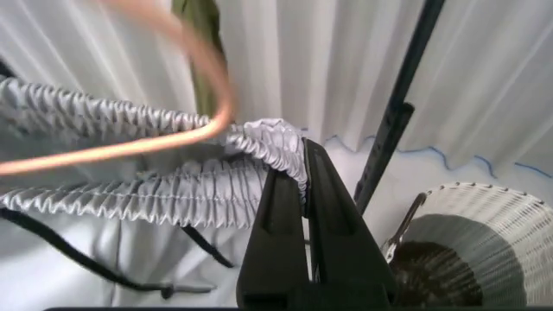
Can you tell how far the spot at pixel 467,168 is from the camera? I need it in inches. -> The depth is 50.5 in.
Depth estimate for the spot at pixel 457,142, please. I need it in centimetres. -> About 118.6 cm from the camera.
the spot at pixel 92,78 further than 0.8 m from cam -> Yep.
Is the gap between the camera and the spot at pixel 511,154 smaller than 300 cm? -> Yep.
